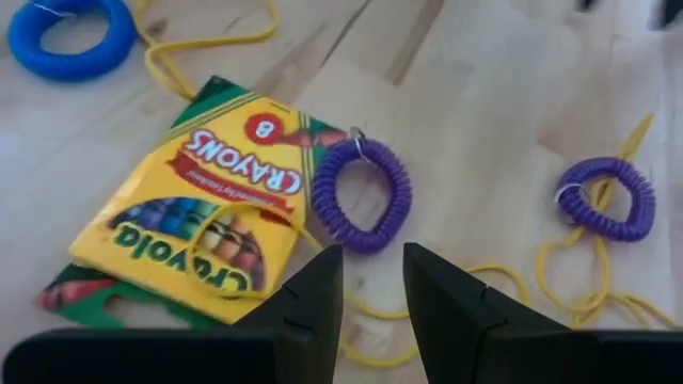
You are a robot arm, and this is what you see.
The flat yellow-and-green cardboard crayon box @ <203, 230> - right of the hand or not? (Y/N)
N.

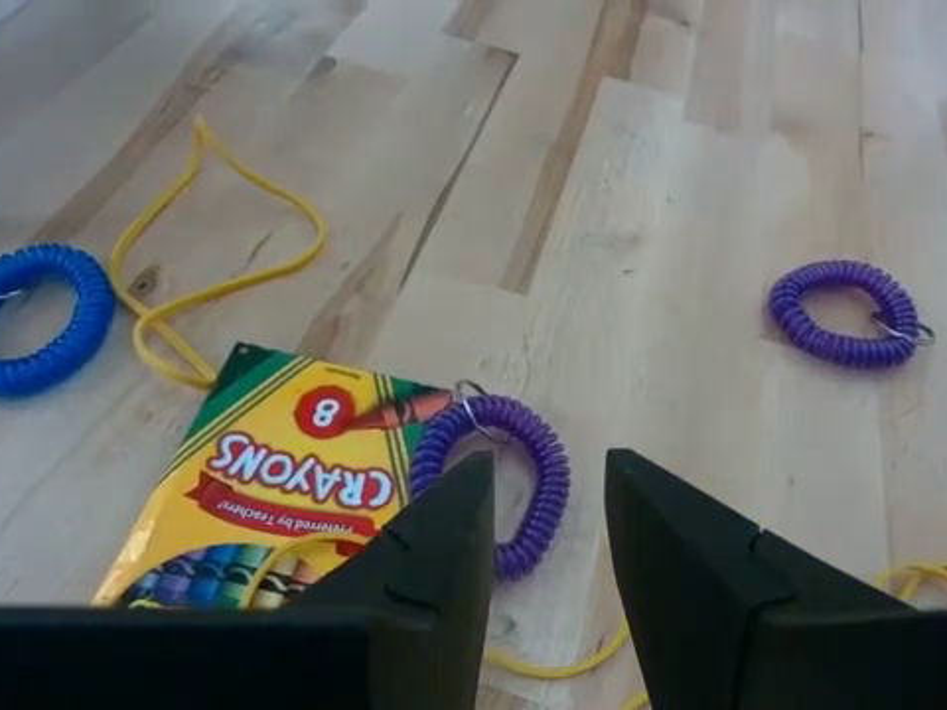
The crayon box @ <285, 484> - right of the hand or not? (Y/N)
N.

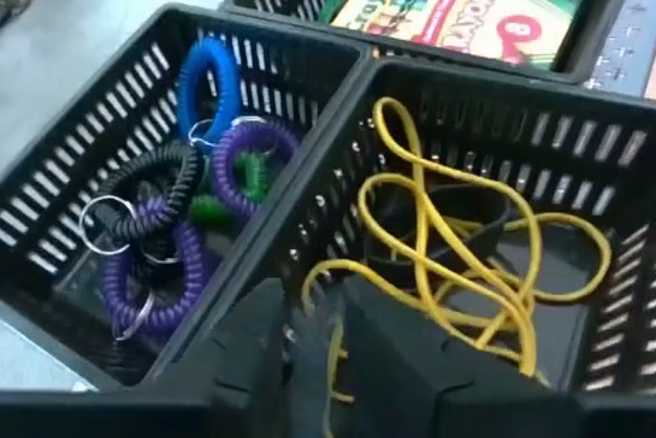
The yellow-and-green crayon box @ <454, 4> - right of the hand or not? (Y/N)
Y.

